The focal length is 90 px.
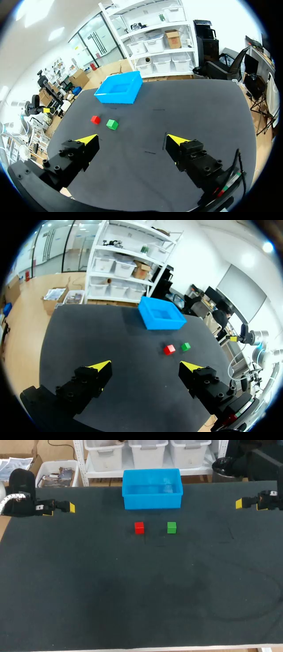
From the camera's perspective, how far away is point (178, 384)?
28.5cm

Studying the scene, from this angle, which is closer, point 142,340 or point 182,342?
point 142,340

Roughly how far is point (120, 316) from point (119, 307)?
64 mm

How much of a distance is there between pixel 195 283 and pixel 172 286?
802mm

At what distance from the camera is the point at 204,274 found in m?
2.06

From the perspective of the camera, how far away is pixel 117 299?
4.864 feet

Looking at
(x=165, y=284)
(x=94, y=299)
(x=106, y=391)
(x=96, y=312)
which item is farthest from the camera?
(x=165, y=284)

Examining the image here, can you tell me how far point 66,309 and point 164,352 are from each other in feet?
1.50

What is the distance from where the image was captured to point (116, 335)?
1.077 feet

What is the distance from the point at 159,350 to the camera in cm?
36.1

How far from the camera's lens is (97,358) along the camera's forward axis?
241mm

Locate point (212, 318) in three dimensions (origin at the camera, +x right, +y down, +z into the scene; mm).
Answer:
(1347, -200, 1537)

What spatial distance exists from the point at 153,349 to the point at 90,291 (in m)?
1.40

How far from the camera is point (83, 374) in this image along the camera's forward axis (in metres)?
0.06

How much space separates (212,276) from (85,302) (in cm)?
356.0

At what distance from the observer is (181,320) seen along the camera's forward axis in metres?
0.50

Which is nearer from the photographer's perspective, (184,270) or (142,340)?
(142,340)

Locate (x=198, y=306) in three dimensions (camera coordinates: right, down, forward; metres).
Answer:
(1.886, -0.780, 2.892)

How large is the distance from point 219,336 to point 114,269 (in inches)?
103.61

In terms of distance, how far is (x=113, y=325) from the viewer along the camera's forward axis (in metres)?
0.35

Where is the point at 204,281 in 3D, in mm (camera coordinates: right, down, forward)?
(1878, -1498, 2258)

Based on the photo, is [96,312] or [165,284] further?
[165,284]

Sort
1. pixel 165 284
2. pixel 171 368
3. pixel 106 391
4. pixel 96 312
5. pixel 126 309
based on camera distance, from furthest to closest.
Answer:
pixel 165 284, pixel 126 309, pixel 96 312, pixel 171 368, pixel 106 391
